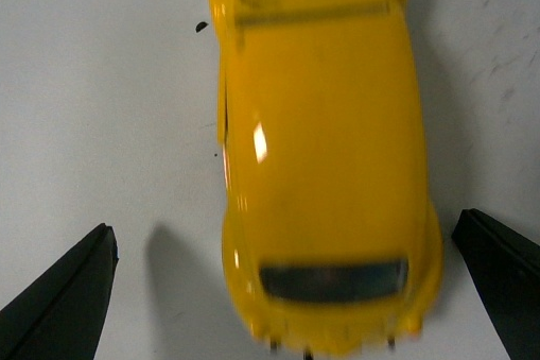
My fingers vs the toy at <332, 240>: how far apart, left to right? The left/right gap between the gripper fingers and the toy at <332, 240> measures 1.0 cm right.
